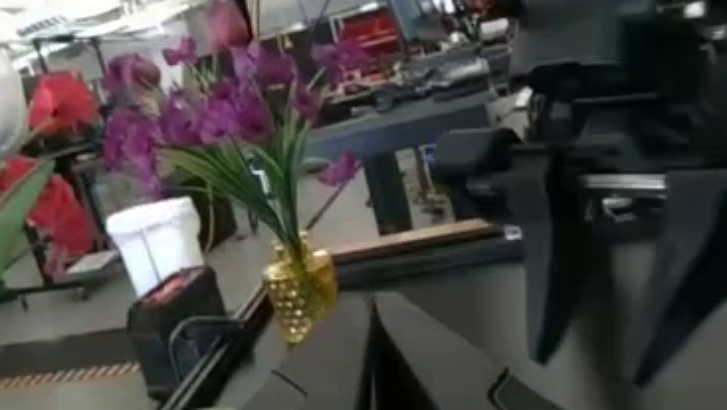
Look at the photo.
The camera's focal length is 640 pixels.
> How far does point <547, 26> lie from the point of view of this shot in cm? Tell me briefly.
It's 24.7 cm away.
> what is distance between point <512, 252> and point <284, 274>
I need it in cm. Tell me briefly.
Best guess: 26.2 cm.
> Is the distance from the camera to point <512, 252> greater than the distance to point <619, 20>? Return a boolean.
True
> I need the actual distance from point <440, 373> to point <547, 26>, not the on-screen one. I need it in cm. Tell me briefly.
About 20.2 cm.
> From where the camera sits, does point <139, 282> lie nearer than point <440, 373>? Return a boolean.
False
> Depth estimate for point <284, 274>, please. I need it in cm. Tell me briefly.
That's 62.0 cm.
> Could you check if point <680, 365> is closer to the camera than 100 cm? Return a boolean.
True
